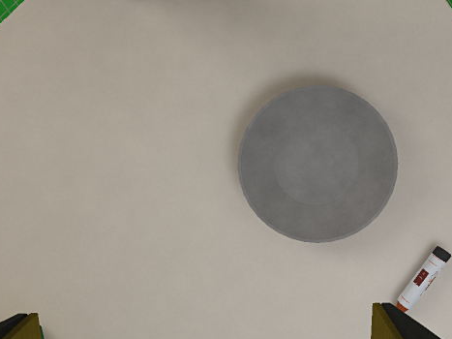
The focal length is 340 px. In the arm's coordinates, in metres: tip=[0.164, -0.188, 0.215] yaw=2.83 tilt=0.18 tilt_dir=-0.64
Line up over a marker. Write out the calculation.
Marker: pixel (423, 279)
Going straight down, the gripper lands at: (283, 187)
Gap right in the picture ≈ 0.136 m
Gap up in the picture ≈ -0.086 m
Picture right, in the arm's axes = (cos(yaw), sin(yaw)) = (cos(2.83), sin(2.83)) = (-0.952, 0.307)
Picture up, in the arm's axes = (-sin(yaw), cos(yaw)) = (-0.307, -0.952)
Move = gap right * picture right + gap up * picture up = 0.136 * (-0.952, 0.307) + (-0.086) * (-0.307, -0.952) = (-0.103, 0.124) m
Target = tip + move = (0.164, -0.188) + (-0.103, 0.124) = (0.061, -0.064) m
Length of the move = sqrt((-0.103)^2 + 0.124^2) = 0.161 m
Lined up before the move (within 0.02 m)? 0.161 >= 0.02, so no
